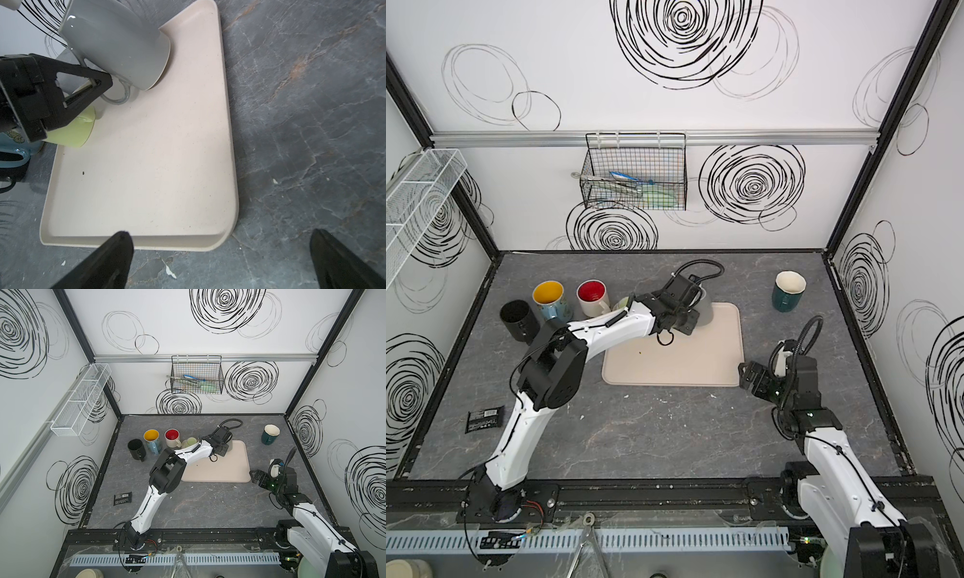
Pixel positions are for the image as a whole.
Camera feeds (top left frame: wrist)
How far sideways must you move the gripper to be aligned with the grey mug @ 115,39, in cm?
left 12.1 cm
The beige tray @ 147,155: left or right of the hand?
left
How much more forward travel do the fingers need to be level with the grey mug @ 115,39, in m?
0.168 m
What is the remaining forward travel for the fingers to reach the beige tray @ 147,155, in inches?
5.5 in
